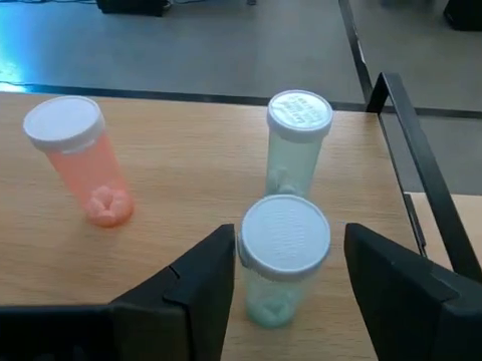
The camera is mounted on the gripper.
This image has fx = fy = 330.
Operator: With respect to the black post at (x=432, y=174), where is the green bottle at (x=278, y=263) in depth from the camera: closer or farther?
A: farther
B: closer
Robot: B
Operator: To get to the black post at (x=432, y=174) in this view, which way must the green bottle at (x=278, y=263) slide, left or right?
A: left
B: right
Robot: B
Operator: Horizontally in the photo, is the path from the pink bottle at (x=77, y=159) to the black post at (x=432, y=174) to the right or to the left?
A: right
B: left
Robot: A
Operator: Would a 0.53 inches gap between the fingers be too small for the pink bottle at (x=77, y=159)?
A: No
B: Yes
Robot: B
Operator: Image question: is the black post at (x=432, y=174) up or down from the green bottle at (x=278, y=263)?
A: down
B: up
Robot: B
Operator: Which way, up or down in the image, would the green bottle at (x=278, y=263) have to slide to end up at the pink bottle at (x=77, y=159)?
A: down
B: up
Robot: B
